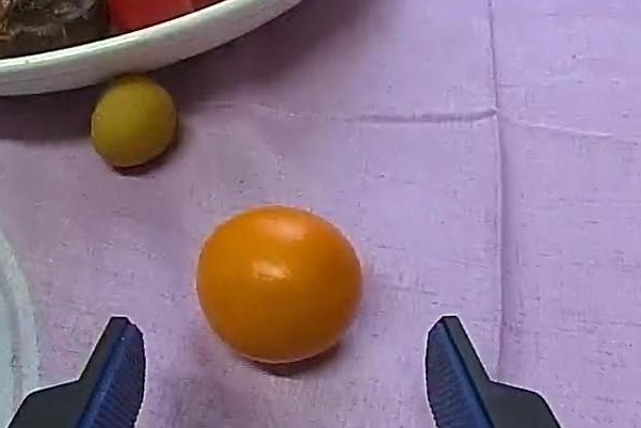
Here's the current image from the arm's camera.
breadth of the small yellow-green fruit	2.7 cm.
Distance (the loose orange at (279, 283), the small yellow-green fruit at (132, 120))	7.4 cm.
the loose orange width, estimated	3.6 cm.
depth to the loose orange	13.3 cm.
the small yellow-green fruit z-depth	18.1 cm.
